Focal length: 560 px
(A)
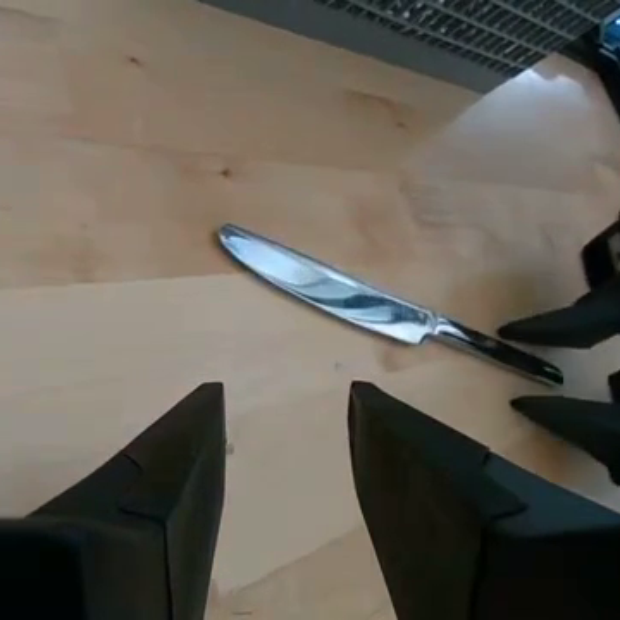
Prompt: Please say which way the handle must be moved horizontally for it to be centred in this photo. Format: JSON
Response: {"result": "left"}

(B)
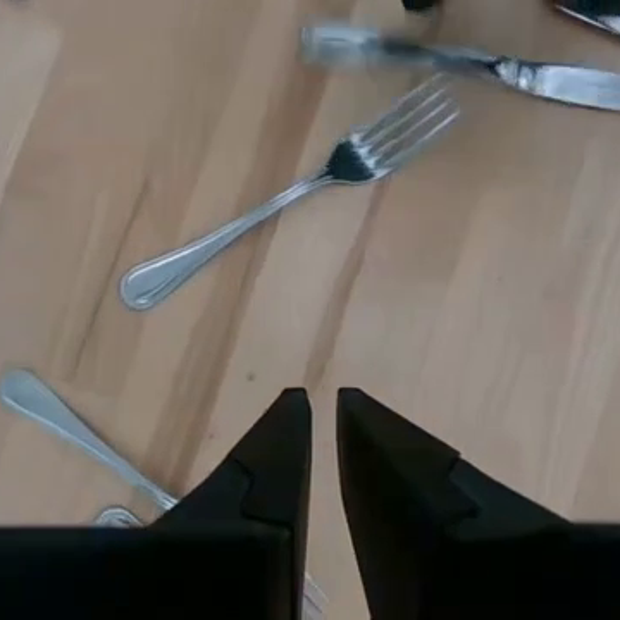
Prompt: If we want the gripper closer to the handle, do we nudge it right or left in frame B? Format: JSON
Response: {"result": "left"}

